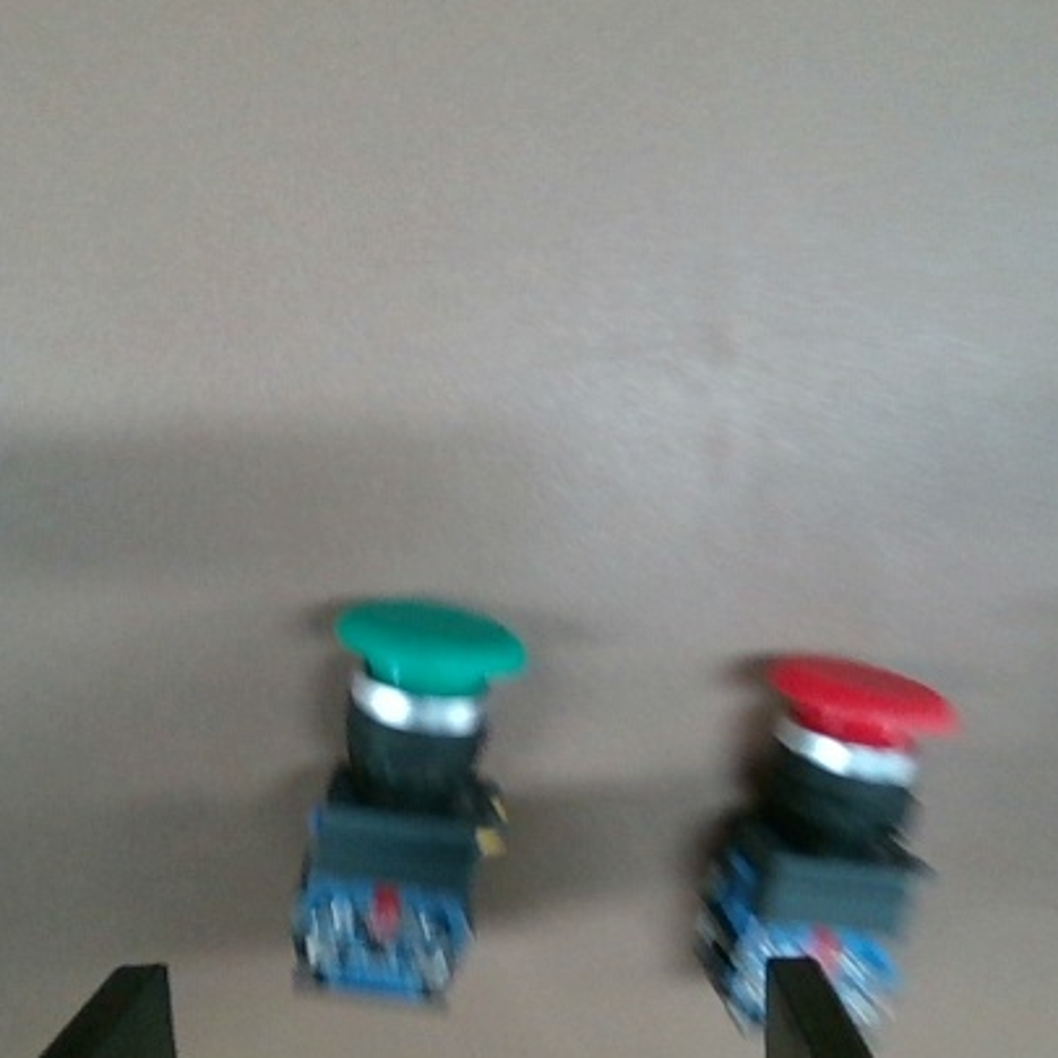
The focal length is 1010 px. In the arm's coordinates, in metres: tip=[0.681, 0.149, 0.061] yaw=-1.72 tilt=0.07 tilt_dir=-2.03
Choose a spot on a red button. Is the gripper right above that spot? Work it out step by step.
Red button: pixel (835, 837)
Going straight down, the gripper lands at: (465, 880)
Gap right in the picture ≈ 0.078 m
Gap up in the picture ≈ 0.004 m
Picture right, in the arm's axes = (cos(yaw), sin(yaw)) = (cos(-1.72), sin(-1.72)) = (-0.149, -0.989)
Picture up, in the arm's axes = (-sin(yaw), cos(yaw)) = (0.989, -0.149)
Move = gap right × picture right + gap up × picture up = 0.078 × (-0.149, -0.989) + 0.004 × (0.989, -0.149) = (-0.008, -0.078) m
New position = tip + move = (0.681, 0.149) + (-0.008, -0.078) = (0.673, 0.071) m
Distance to move = √((-0.008)² + (-0.078)²) = 0.078 m
Lined up (within 0.02 m)? 0.078 ≥ 0.02, so no
